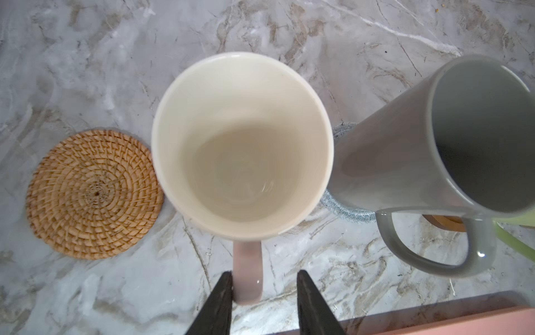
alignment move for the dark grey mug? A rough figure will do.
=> 5in right and 2in up
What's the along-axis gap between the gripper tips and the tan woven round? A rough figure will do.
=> 3in
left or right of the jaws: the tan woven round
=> left
